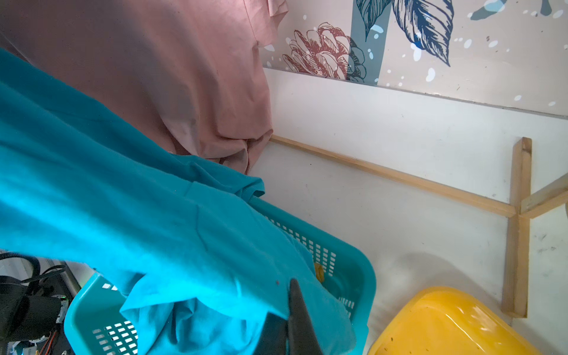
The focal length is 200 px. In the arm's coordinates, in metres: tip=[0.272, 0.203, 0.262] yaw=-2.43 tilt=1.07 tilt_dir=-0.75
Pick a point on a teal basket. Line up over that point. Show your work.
Teal basket: at (99, 332)
Going straight down, the gripper lands at: (286, 288)
Gap right in the picture ~ -0.296 m
Gap up in the picture ~ -0.028 m
Picture right, in the arm's axes = (cos(yaw), sin(yaw)) = (cos(-2.43), sin(-2.43)) = (-0.757, -0.653)
Picture up, in the arm's axes = (-sin(yaw), cos(yaw)) = (0.653, -0.757)
Move = gap right * picture right + gap up * picture up = -0.296 * (-0.757, -0.653) + (-0.028) * (0.653, -0.757) = (0.206, 0.214) m
New position = tip + move = (0.272, 0.203) + (0.206, 0.214) = (0.478, 0.417) m
Length of the move = sqrt(0.206**2 + 0.214**2) = 0.297 m
Already lined up (within 0.02 m)? 0.297 >= 0.02, so no
